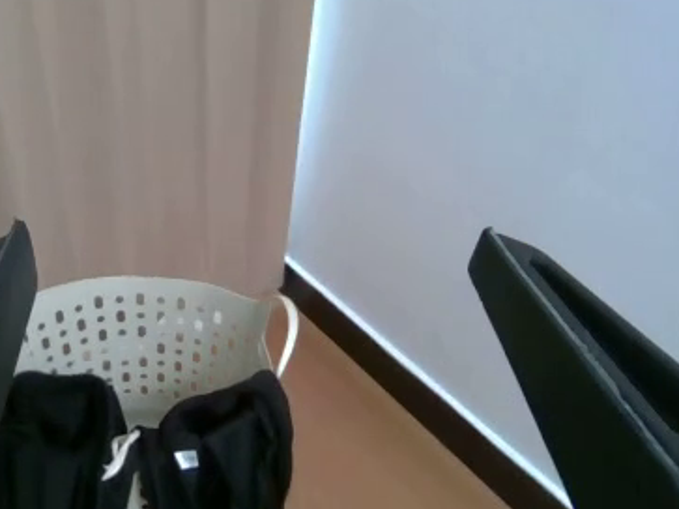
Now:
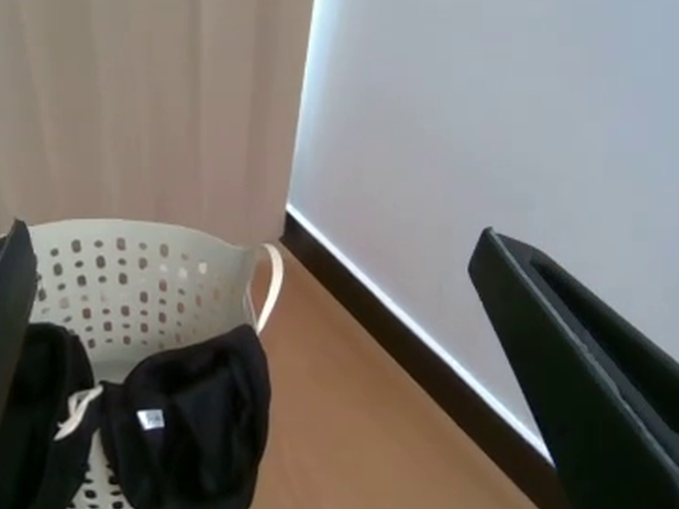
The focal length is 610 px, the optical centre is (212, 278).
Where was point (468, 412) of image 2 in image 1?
[470, 449]
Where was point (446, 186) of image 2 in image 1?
[438, 238]
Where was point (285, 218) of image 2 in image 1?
[284, 269]
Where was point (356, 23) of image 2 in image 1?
[348, 93]
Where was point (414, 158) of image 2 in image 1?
[407, 213]
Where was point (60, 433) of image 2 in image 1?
[106, 474]
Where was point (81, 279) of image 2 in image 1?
[102, 333]
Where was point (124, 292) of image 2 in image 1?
[142, 344]
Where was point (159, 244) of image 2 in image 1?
[176, 297]
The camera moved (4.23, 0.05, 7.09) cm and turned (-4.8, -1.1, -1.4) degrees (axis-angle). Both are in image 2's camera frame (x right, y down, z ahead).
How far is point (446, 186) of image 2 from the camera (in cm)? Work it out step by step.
Match in image 1: (438, 238)
Lens distortion: small
Corrected for the turn = (438, 238) rotated by (4.8, 1.1, 1.4) degrees = (455, 192)
Disparity in x = 455 − 446 = 9 px, too small to triangulate
Depth ≈ 95.8 cm
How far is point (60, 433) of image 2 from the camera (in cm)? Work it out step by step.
Match in image 1: (106, 474)
Lens distortion: small
Corrected for the turn = (106, 474) rotated by (4.8, 1.1, 1.4) degrees = (116, 416)
Disparity in x = 116 − 60 = 56 px
Pixels from centre = 116 − 212 = -96 px
Depth = (focal length × move right − pixels from centre × move ahead) / disparity = (610 × 4.23 − (-96) × 7.09) / 56 = (2580.3 − (-680.64)) / 56 = 3260.94 / 56 = 58.2 cm
